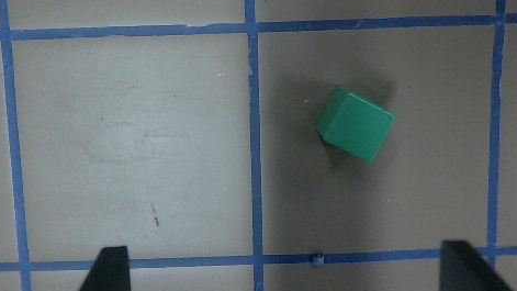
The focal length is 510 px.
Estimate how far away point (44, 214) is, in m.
0.515
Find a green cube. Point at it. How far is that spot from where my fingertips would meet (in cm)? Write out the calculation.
Where the fingertips would meet: pixel (280, 255), depth ≈ 16.0 cm
Green cube: pixel (356, 125), depth ≈ 45.3 cm
Forward = object depth − fingertip depth = 45.3 − 16.0 = 29.3 cm
Right of the fingertips ≈ 9.0 cm
Down from the fingertips ≈ -1.0 cm
Straight-line distance = √(forward² + right² + down²) = √(29.3² + 9.0² + (-1.0)²) = 30.7 cm
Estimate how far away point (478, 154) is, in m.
0.510
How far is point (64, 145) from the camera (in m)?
0.506
